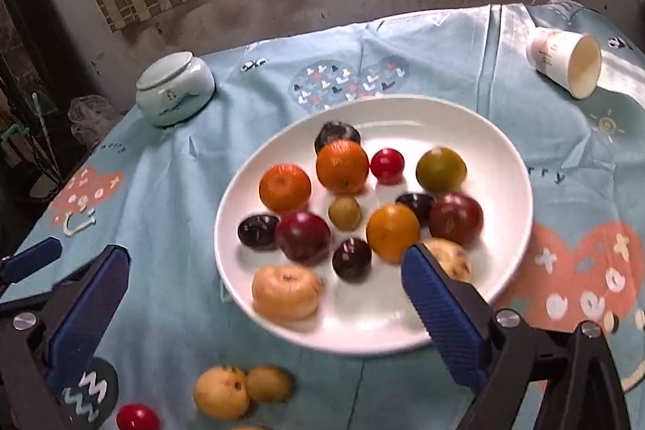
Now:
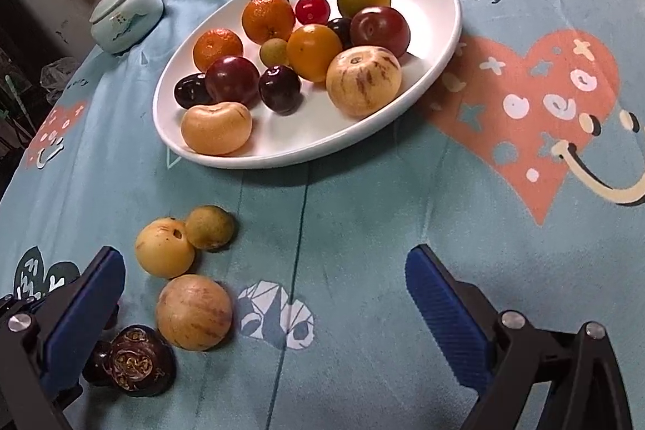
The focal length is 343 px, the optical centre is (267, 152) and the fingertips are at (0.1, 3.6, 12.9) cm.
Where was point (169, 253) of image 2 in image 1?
[231, 405]
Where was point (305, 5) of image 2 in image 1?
[382, 159]
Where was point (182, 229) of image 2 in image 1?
[242, 382]
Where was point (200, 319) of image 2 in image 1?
out of view
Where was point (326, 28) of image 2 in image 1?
[407, 209]
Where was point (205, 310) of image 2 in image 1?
out of view
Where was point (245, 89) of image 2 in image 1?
[316, 250]
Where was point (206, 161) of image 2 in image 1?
[275, 330]
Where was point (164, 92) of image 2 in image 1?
[226, 222]
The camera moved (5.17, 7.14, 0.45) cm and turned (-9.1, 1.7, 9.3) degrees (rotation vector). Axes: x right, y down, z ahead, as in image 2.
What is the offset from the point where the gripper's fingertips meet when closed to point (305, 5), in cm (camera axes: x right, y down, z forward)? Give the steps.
In image 1: (382, 159)
Lens distortion: too large to triangulate
Depth by eye ≈ 27.0 cm
Right of the camera ≈ 3.2 cm
Down from the camera ≈ -12.5 cm
Offset = (right, down, depth) - fingertips = (3.2, -12.5, 27.0) - (0.1, 3.6, 12.9) = (3.1, -16.1, 14.1) cm
Between the fingers? no
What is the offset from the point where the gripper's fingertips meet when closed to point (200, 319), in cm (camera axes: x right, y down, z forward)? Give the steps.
In image 1: out of view, so can't triangulate
Depth by eye ≈ 14.9 cm
Right of the camera ≈ -3.2 cm
Down from the camera ≈ 8.1 cm
Offset = (right, down, depth) - fingertips = (-3.2, 8.1, 14.9) - (0.1, 3.6, 12.9) = (-3.3, 4.5, 2.0) cm
Between the fingers? no
